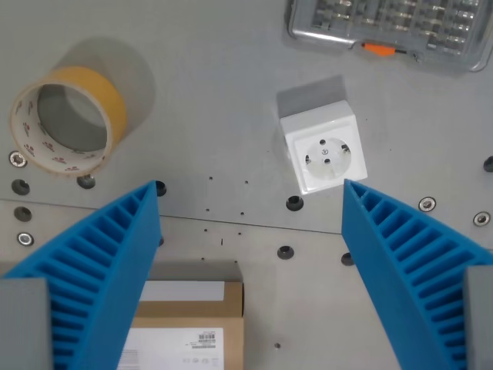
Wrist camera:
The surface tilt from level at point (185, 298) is 89 degrees.
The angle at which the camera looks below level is 64 degrees.
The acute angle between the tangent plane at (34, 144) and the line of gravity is 1 degree.
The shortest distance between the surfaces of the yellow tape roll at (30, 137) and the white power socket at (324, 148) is 14.1 cm.
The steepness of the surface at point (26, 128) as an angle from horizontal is 89 degrees.
